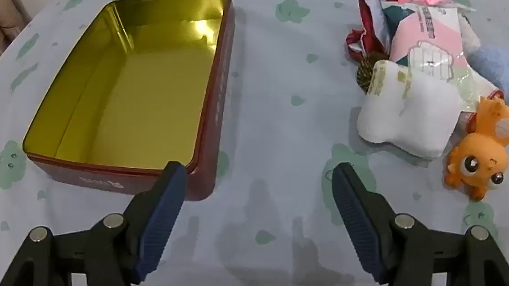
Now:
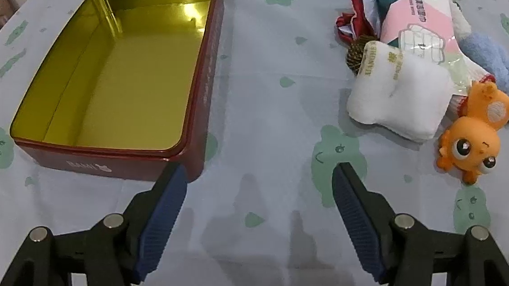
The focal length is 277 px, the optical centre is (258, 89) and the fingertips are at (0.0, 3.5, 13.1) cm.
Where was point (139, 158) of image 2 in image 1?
[151, 176]
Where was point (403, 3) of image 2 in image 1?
[413, 20]
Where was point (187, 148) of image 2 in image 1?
[199, 166]
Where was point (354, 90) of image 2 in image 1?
[364, 109]
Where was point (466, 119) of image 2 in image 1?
[474, 136]
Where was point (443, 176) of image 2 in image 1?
[452, 192]
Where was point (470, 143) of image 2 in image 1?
[478, 159]
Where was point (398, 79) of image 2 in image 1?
[407, 98]
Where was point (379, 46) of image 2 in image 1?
[388, 65]
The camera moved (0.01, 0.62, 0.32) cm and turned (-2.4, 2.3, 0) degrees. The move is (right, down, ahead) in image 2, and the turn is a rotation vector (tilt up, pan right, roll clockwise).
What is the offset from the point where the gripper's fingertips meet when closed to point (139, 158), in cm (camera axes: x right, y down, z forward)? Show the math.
Match in image 1: (151, 176)
Lens distortion: too large to triangulate
Depth by eye ≈ 16.2 cm
Right of the camera ≈ -7.6 cm
Down from the camera ≈ 4.4 cm
Offset = (right, down, depth) - fingertips = (-7.6, 4.4, 16.2) - (0.0, 3.5, 13.1) = (-7.6, 0.9, 3.1) cm
Between the fingers? no
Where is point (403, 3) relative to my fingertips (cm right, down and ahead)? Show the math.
Match in image 1: (413, 20)
Lens distortion: too large to triangulate
Depth by eye ≈ 23.3 cm
Right of the camera ≈ 14.1 cm
Down from the camera ≈ -8.3 cm
Offset = (right, down, depth) - fingertips = (14.1, -8.3, 23.3) - (0.0, 3.5, 13.1) = (14.1, -11.8, 10.2) cm
Between the fingers? no
